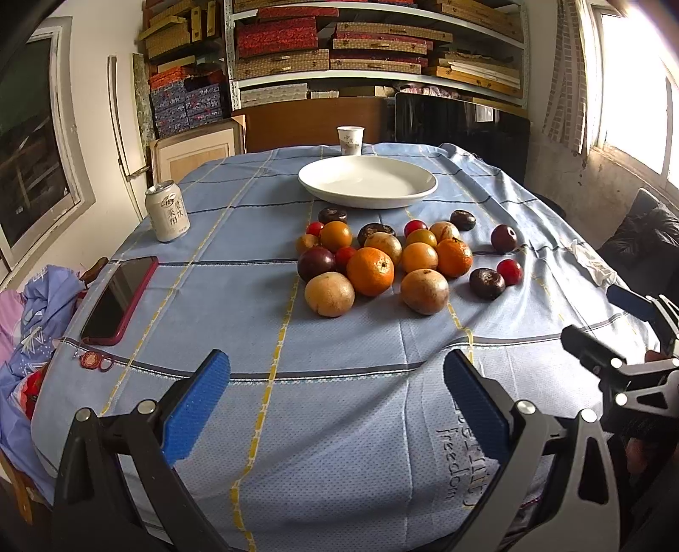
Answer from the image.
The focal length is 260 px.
Assuming the paper cup at pixel x=350, y=135 stays put, should the tan fruit at pixel x=329, y=294 be carried down or up in the picture to reach it? Return JSON.
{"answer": "up"}
Relative to the drink can at pixel x=164, y=202, is the tan fruit at pixel x=329, y=294 up or down in the image? Return JSON.
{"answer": "down"}
In the image, to move the orange at pixel x=371, y=267 to the paper cup at pixel x=350, y=135, is the direction down or up? Return JSON.
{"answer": "up"}
When the orange at pixel x=371, y=267 is moved over to the paper cup at pixel x=350, y=135, does it end up farther from the camera or closer to it? Return JSON.
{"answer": "farther"}
Is the gripper opening of 3.6 inches too narrow to fit around the tan fruit at pixel x=329, y=294? Return JSON.
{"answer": false}
